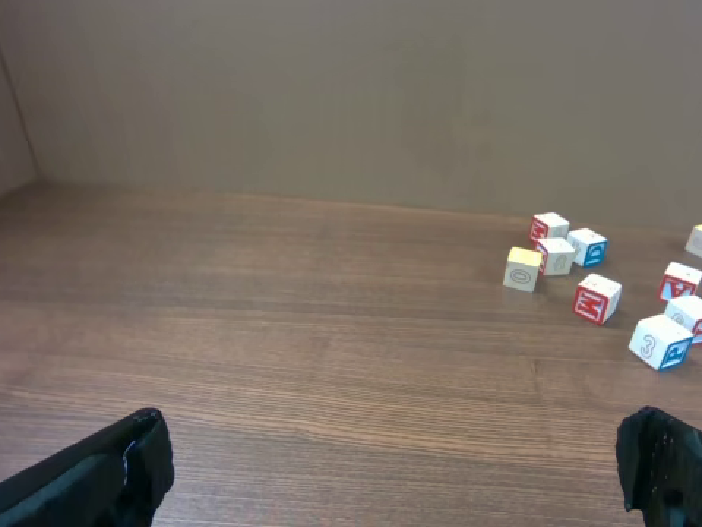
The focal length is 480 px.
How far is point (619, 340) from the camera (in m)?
0.41
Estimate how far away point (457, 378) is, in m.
0.35
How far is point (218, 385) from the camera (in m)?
0.33
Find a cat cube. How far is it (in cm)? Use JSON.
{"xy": [692, 314], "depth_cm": 39.3}
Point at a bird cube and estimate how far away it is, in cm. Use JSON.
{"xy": [660, 343], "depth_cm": 36.5}
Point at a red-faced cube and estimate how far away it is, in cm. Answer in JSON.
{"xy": [683, 277], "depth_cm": 44.6}
